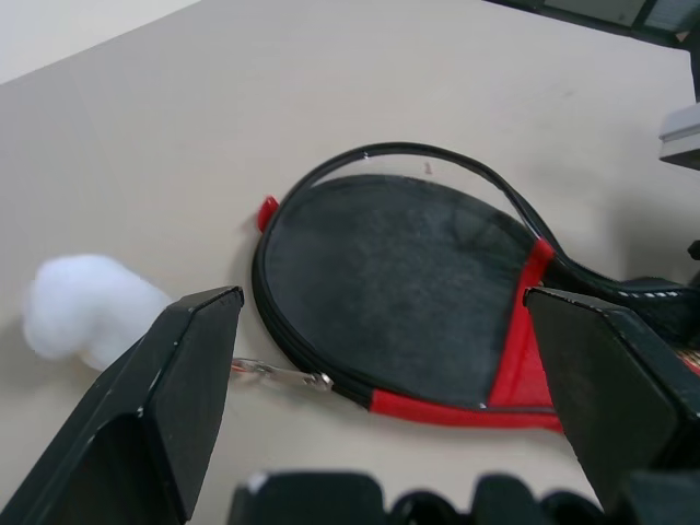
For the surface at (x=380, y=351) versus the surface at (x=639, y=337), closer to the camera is the surface at (x=639, y=337).
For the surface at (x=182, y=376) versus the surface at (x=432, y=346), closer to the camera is the surface at (x=182, y=376).
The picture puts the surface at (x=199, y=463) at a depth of 72 mm.
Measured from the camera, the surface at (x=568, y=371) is 83 mm away.
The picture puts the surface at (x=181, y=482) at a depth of 65 mm.
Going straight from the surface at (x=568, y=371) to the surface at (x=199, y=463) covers 70 mm.
